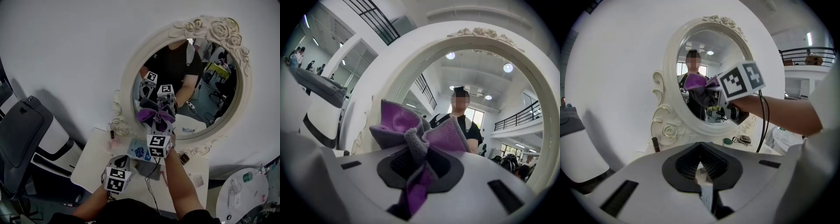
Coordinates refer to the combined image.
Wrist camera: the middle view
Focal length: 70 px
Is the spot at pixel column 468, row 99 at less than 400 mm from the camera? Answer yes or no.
No.

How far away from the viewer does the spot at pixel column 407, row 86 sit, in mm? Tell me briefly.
209 mm, roughly.

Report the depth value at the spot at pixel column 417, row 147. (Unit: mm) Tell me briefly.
Its depth is about 76 mm.

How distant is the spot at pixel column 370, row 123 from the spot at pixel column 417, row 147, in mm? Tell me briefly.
Looks like 140 mm.

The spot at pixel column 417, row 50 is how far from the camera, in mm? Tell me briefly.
Roughly 188 mm from the viewpoint.

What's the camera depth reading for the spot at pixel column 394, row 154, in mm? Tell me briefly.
Roughly 63 mm.

